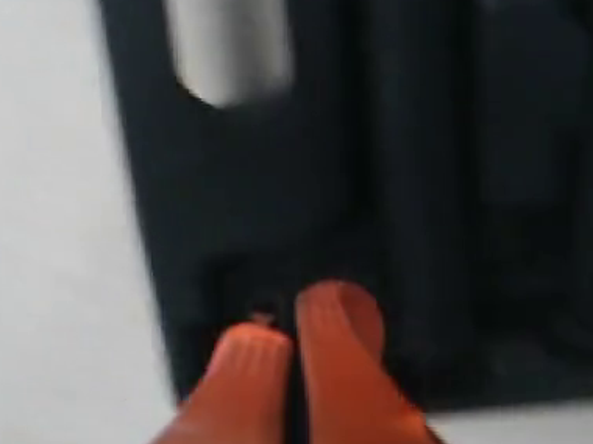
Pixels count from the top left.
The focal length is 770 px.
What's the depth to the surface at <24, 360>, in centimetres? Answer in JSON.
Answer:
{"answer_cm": 22.4}
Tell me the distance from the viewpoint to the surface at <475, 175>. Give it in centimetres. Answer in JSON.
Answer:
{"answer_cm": 14.5}
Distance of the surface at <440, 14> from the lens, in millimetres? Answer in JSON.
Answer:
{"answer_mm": 131}
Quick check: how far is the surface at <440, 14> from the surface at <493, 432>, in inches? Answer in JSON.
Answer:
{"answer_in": 5.2}
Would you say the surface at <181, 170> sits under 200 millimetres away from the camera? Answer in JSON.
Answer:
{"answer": true}
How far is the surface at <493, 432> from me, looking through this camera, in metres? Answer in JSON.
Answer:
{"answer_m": 0.220}
